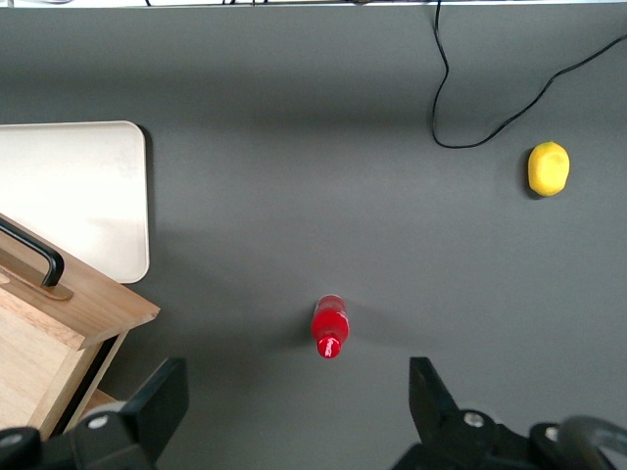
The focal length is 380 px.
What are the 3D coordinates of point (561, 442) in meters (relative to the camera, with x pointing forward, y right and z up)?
(0.091, 0.059, -0.050)

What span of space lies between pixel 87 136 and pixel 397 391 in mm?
671

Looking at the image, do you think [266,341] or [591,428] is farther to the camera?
[266,341]

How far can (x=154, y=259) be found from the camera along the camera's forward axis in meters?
0.632

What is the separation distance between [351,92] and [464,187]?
0.240 meters

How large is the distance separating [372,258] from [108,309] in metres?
0.385

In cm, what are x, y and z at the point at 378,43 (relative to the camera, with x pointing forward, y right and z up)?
(60.6, 9.7, 31.0)

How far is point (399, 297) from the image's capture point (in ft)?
2.040

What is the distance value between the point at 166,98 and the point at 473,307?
614mm

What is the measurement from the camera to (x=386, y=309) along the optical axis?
2.045 ft

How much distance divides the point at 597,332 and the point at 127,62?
89.3 cm

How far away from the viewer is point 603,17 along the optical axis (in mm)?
593

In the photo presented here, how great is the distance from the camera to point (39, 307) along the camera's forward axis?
335 millimetres

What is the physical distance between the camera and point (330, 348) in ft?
1.435

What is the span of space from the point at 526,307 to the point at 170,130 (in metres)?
0.655

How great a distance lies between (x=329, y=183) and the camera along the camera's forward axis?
61.8cm

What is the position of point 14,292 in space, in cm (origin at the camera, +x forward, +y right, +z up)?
(33.7, -27.4, -5.1)

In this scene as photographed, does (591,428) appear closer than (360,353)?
Yes

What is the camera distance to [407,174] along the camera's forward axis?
0.613 metres

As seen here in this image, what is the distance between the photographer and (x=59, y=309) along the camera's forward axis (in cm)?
34.9

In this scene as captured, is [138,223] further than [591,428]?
Yes
